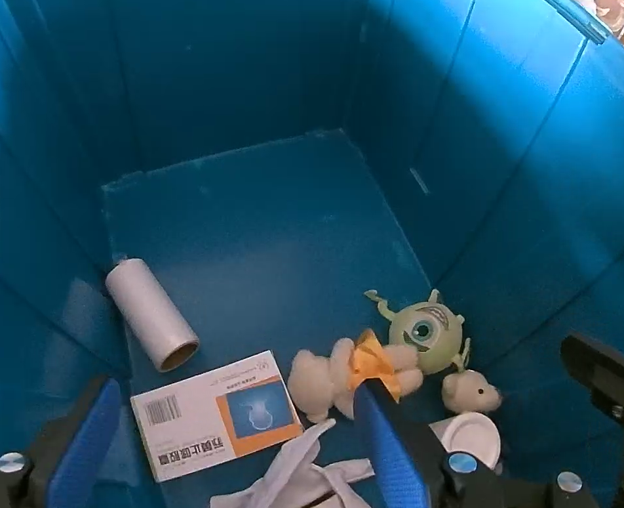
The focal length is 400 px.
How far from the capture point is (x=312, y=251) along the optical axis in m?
0.399

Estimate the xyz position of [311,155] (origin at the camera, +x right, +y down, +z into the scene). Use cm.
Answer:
(0.2, -11.3, 45.6)

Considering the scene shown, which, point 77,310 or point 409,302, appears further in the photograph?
point 409,302

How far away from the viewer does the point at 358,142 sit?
1.498ft

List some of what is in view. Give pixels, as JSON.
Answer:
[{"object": "white glove", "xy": [273, 489]}, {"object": "blue bin", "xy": [222, 50]}]

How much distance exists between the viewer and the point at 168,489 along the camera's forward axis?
0.917 feet

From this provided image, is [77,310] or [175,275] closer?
[77,310]

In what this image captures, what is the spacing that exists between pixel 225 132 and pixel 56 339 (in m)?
0.290

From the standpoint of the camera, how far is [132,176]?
414mm

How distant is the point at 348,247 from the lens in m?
0.406

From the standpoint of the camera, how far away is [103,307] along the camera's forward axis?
0.301 meters

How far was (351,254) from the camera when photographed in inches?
15.87

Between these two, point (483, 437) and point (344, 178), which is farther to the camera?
point (344, 178)

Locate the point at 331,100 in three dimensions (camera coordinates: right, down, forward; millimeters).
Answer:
(27, -170, 427)

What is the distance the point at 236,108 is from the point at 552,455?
0.442 m

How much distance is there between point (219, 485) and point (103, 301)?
0.185m

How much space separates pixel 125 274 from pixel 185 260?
2.90 inches

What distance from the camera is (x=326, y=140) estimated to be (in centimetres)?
46.9
